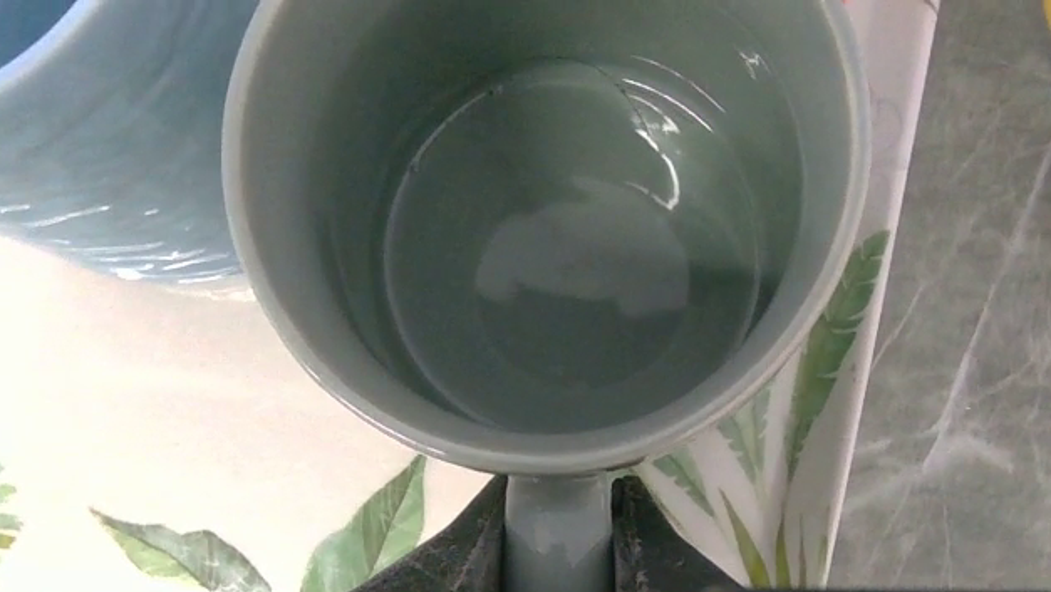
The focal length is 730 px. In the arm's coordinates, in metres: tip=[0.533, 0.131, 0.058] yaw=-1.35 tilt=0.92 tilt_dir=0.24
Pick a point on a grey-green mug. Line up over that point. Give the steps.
Grey-green mug: pixel (545, 180)
Where the gripper would land: (573, 490)
Gap right in the picture ≈ -0.005 m
Gap up in the picture ≈ 0.061 m
Picture right, in the arm's axes = (cos(yaw), sin(yaw)) = (cos(-1.35), sin(-1.35)) = (0.219, -0.976)
Picture up, in the arm's axes = (-sin(yaw), cos(yaw)) = (0.976, 0.219)
Move = gap right * picture right + gap up * picture up = -0.005 * (0.219, -0.976) + 0.061 * (0.976, 0.219) = (0.058, 0.018) m
Goal = tip + move = (0.533, 0.131) + (0.058, 0.018) = (0.591, 0.149) m
Length of the move = sqrt(0.058^2 + 0.018^2) = 0.061 m
Already lined up (within 0.02 m)? 0.061 >= 0.02, so no
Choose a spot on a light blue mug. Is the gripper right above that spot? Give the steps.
Light blue mug: pixel (52, 96)
Where the gripper would land: (573, 490)
Gap right in the picture ≈ -0.072 m
Gap up in the picture ≈ 0.060 m
Picture right, in the arm's axes = (cos(yaw), sin(yaw)) = (cos(-1.35), sin(-1.35)) = (0.219, -0.976)
Picture up, in the arm's axes = (-sin(yaw), cos(yaw)) = (0.976, 0.219)
Move = gap right * picture right + gap up * picture up = -0.072 * (0.219, -0.976) + 0.060 * (0.976, 0.219) = (0.043, 0.083) m
Goal = tip + move = (0.533, 0.131) + (0.043, 0.083) = (0.576, 0.214) m
Length of the move = sqrt(0.043^2 + 0.083^2) = 0.093 m
Lined up (within 0.02 m)? 0.093 >= 0.02, so no
